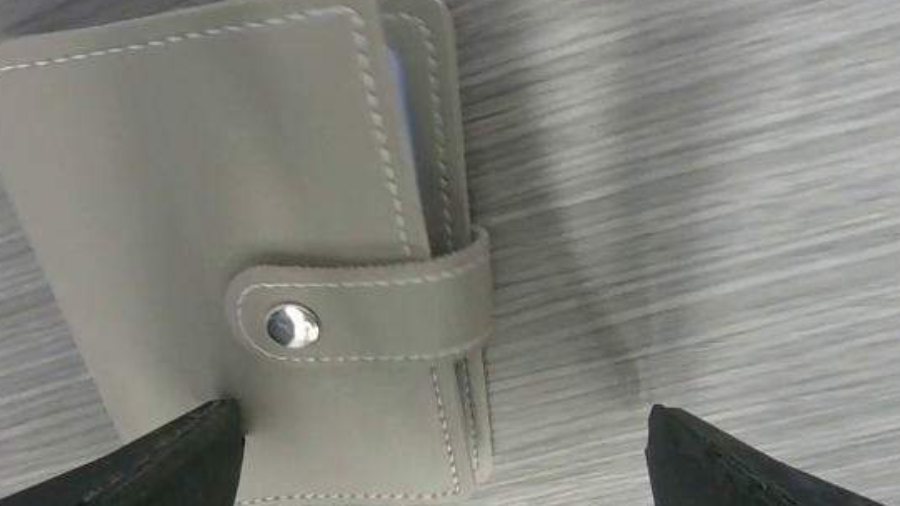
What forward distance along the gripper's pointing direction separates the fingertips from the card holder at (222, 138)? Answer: 0.6 inches
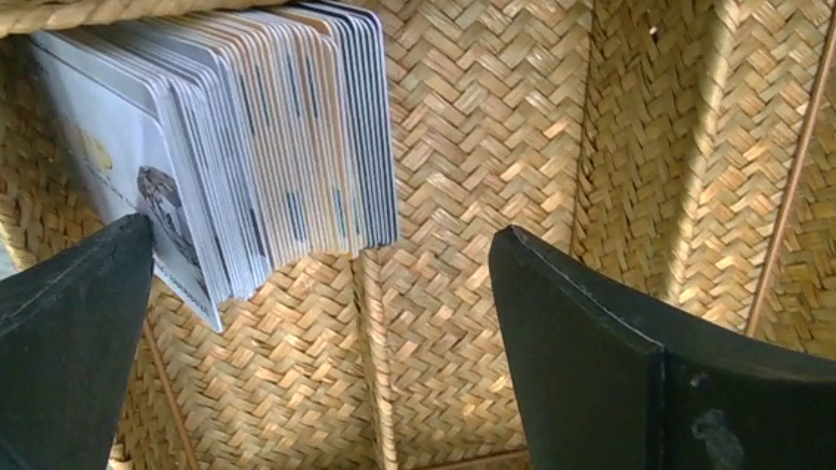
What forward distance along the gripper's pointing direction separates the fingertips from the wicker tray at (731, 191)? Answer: 2.4 inches
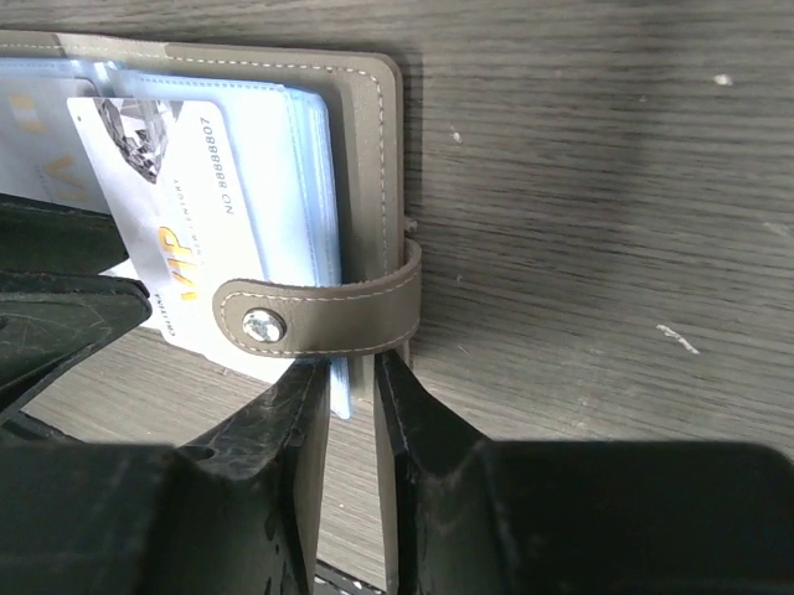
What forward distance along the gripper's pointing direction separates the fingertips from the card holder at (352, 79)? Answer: 0.8 inches
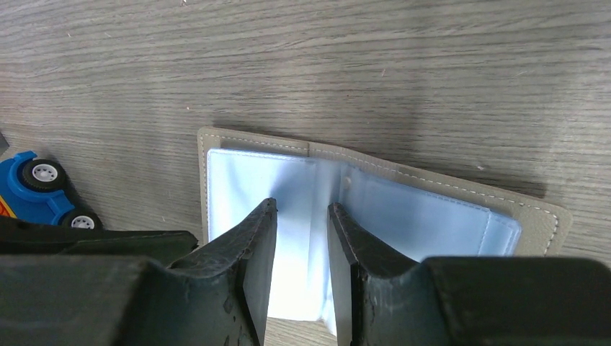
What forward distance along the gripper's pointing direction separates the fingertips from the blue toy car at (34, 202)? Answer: 1.8 inches
